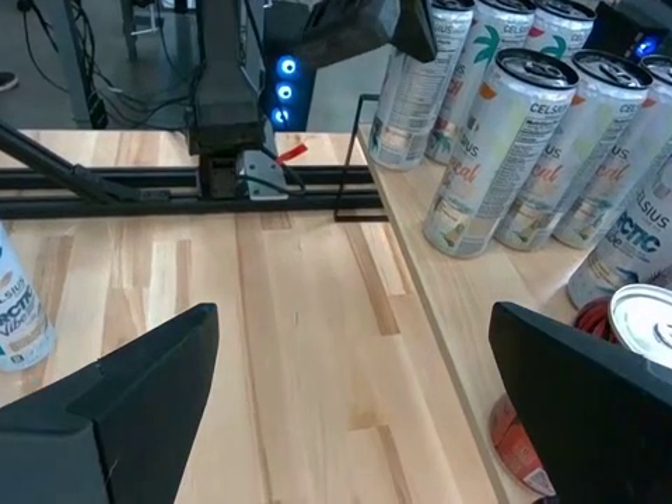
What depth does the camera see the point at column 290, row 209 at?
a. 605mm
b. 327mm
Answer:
a
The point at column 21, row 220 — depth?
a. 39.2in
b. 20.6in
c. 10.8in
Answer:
b
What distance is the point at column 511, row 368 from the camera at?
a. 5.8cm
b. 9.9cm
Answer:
b
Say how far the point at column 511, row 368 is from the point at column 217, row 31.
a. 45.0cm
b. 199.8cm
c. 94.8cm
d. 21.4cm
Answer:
a
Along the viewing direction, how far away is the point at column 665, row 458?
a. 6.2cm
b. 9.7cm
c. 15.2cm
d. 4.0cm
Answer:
a
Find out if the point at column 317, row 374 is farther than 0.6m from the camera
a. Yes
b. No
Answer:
b
